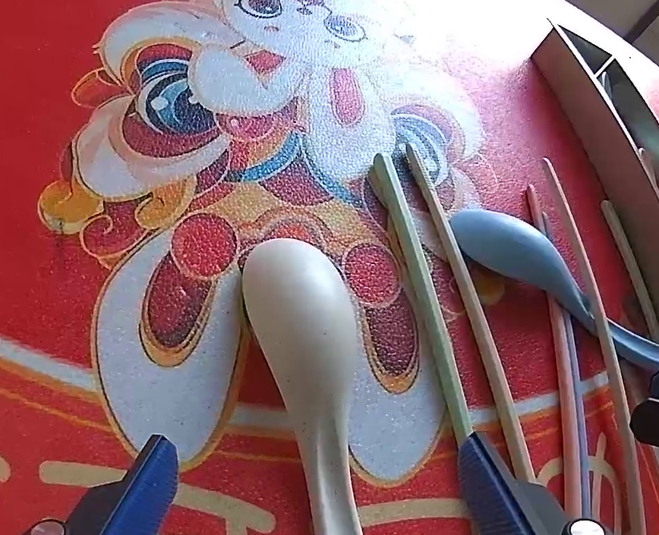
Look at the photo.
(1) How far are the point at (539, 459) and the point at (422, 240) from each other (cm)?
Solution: about 10.7 cm
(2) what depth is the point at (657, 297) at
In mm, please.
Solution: about 240 mm
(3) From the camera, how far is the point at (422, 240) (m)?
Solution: about 0.202 m
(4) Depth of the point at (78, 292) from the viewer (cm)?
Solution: about 14.2 cm
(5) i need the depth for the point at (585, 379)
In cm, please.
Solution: about 19.9 cm
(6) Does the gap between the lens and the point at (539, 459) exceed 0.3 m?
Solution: no
